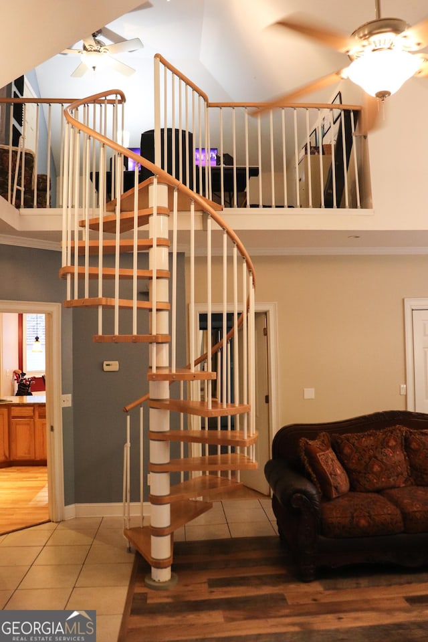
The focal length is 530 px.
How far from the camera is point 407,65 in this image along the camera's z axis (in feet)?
8.04

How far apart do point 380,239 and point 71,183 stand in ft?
9.89

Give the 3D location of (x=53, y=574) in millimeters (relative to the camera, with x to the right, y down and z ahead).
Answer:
(-1142, 1810, 3811)

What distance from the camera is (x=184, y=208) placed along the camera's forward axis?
4.14 metres

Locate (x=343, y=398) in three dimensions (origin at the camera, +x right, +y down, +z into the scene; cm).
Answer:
(137, 82, 564)

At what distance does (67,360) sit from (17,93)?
3.41 metres

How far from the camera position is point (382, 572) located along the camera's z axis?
3.82 metres

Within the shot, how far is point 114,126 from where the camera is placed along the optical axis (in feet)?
13.8

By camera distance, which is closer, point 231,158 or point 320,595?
point 320,595

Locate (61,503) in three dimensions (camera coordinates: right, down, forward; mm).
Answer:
(-1440, 1731, 5059)

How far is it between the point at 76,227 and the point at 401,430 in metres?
3.16

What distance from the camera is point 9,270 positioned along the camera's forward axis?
15.7 ft

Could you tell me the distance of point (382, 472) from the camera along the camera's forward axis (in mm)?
4273

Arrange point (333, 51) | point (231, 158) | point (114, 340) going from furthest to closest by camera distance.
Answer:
point (231, 158) → point (333, 51) → point (114, 340)

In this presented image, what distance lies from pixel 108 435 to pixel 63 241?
7.80ft

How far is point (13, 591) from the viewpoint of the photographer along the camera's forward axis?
139 inches

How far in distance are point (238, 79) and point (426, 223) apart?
336cm

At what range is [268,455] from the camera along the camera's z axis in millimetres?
5711

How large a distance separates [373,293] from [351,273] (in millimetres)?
315

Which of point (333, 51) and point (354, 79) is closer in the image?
point (354, 79)

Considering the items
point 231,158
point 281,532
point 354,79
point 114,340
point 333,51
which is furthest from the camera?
point 231,158

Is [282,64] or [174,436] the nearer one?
[174,436]

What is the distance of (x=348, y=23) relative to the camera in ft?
16.1
